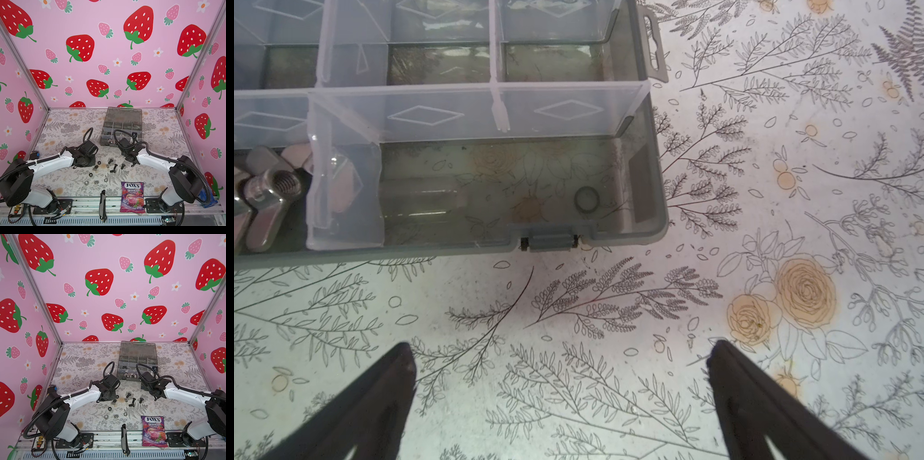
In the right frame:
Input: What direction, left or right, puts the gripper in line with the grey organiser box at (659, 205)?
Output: right
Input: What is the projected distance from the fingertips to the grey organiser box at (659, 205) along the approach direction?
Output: 0.060 metres
